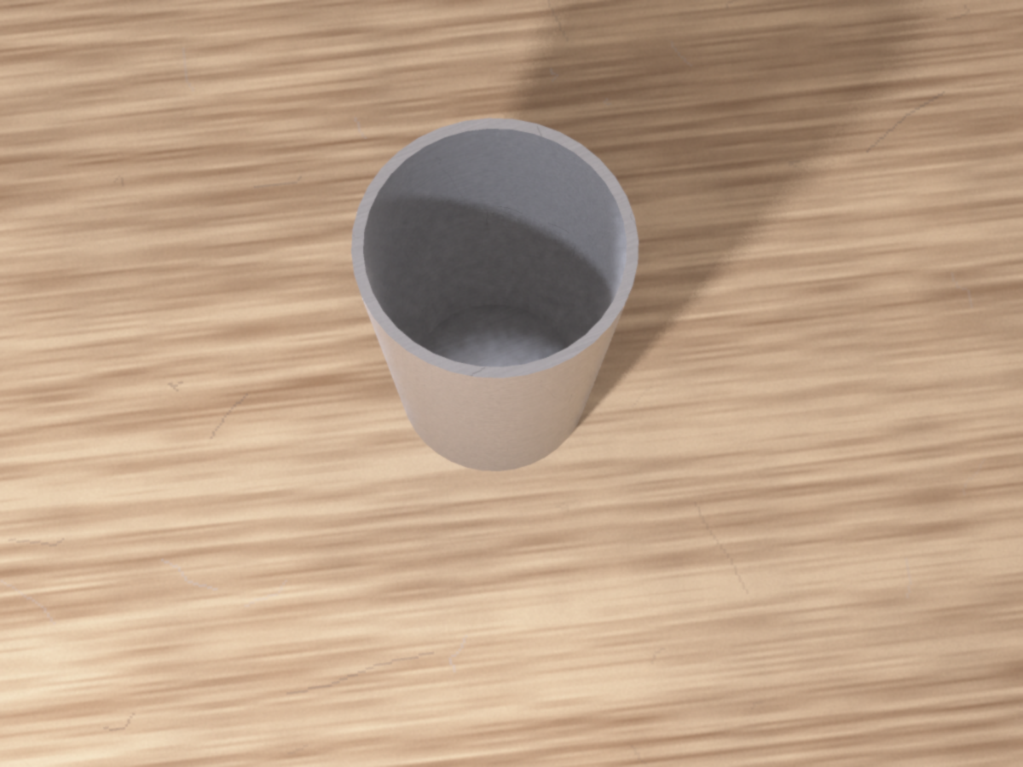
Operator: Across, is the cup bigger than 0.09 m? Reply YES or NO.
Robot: NO
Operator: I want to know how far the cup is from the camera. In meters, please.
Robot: 1.087 m
